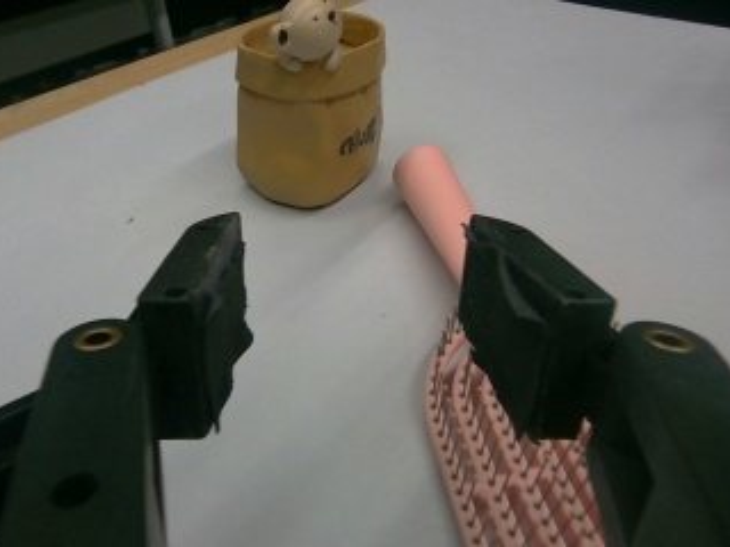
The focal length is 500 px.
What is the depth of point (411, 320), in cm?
20.7
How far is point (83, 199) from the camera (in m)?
0.279
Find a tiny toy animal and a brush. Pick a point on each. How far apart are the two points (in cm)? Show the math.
Tiny toy animal: at (306, 28), depth ≈ 19.7 cm
Brush: at (475, 399), depth ≈ 16.9 cm
Difference in the image plane ≈ 15.4 cm
Depth difference = 19.7 - 16.9 = 2.8 cm
Straight-line distance = sqrt(difference in the image plane^2 + depth difference^2) = sqrt(15.4^2 + 2.8^2) = 15.7 cm
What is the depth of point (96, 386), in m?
0.066
